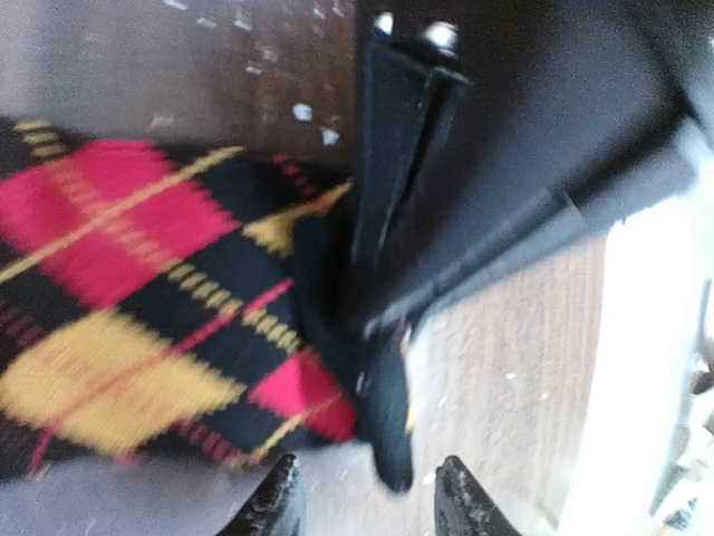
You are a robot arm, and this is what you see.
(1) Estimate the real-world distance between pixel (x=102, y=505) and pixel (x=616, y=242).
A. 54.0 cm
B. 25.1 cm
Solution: B. 25.1 cm
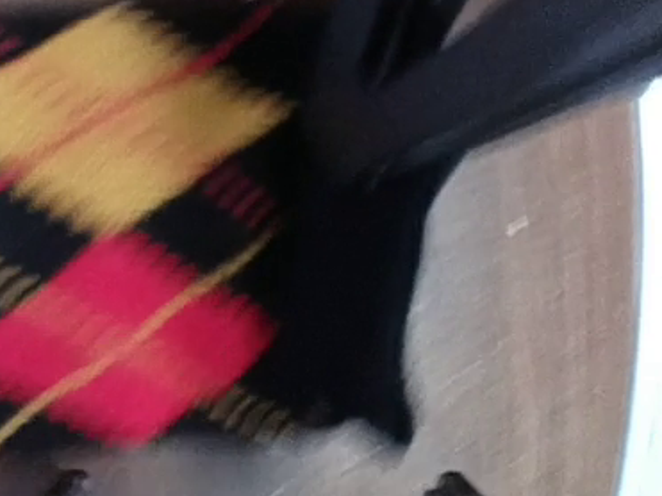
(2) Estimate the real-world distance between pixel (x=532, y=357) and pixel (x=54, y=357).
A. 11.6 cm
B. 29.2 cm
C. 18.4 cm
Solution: A. 11.6 cm
